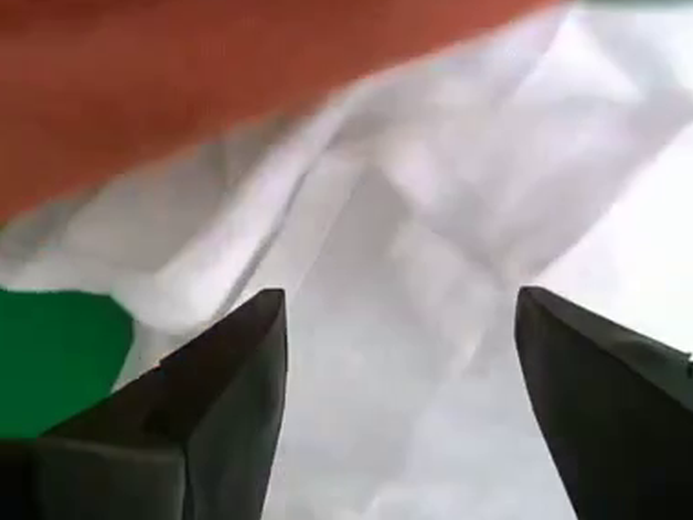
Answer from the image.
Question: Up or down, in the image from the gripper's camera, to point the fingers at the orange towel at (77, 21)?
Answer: Up.

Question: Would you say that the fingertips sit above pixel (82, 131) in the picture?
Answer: No.

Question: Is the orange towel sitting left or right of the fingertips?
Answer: Left.

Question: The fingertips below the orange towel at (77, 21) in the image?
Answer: Yes.

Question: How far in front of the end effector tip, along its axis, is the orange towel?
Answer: Roughly 0.011 meters.

